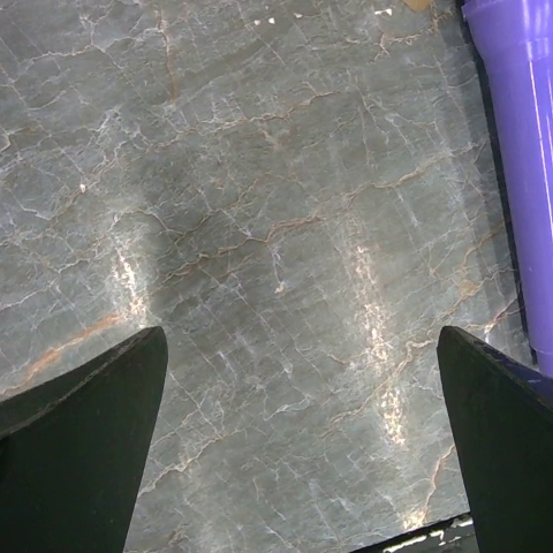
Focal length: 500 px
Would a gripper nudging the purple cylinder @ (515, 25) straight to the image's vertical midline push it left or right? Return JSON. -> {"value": "left"}
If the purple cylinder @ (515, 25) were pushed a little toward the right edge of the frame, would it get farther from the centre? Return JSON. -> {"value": "yes"}
